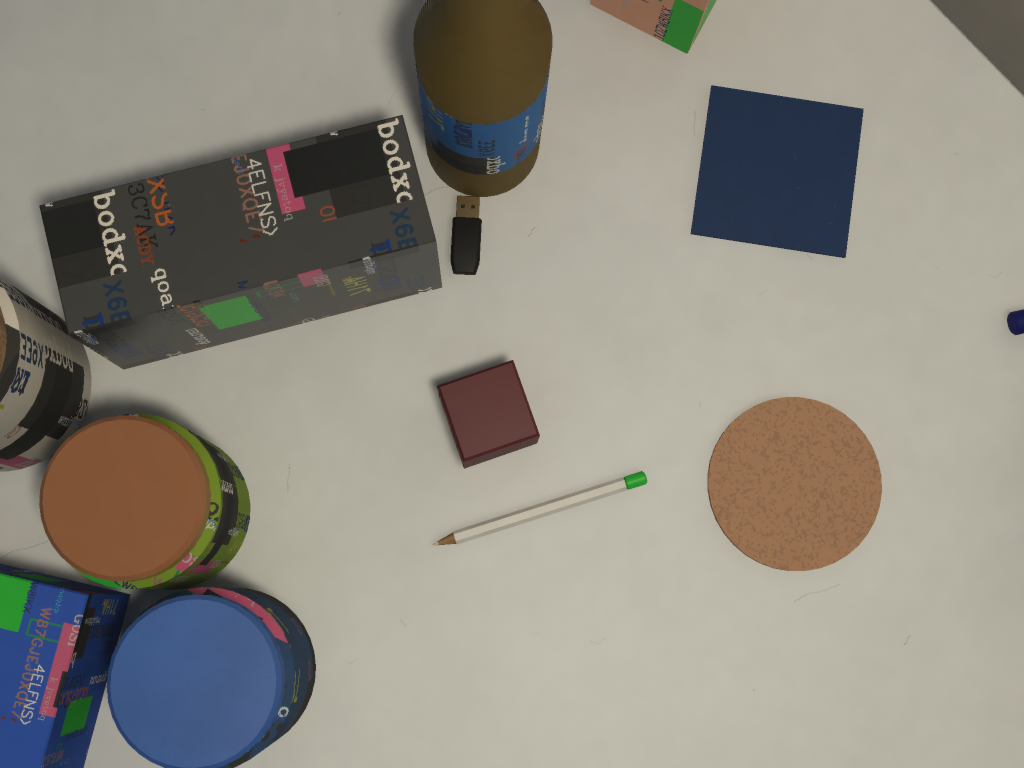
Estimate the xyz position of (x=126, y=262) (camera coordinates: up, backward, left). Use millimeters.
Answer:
(54, -628, 172)

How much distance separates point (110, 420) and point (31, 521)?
0.429 feet

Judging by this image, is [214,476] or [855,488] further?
[855,488]

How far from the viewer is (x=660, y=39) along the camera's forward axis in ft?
2.460

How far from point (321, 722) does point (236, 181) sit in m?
0.268

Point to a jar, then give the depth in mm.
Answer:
[143,504], 604 mm

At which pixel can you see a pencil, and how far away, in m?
(544,509), 0.707 m

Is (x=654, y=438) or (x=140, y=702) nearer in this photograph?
(x=140, y=702)

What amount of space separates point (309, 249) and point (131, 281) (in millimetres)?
80

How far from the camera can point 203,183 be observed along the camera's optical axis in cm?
63.4

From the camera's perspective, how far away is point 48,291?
72.5 cm

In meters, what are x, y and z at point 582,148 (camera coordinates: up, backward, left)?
(0.124, -0.742, -0.037)

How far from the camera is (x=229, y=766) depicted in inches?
23.92

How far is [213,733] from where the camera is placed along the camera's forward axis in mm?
591

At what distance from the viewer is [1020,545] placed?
0.716m

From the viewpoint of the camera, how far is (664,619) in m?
0.707

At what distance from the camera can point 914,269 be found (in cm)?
73.6

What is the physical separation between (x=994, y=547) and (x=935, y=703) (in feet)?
0.277

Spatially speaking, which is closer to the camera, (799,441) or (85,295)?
(85,295)
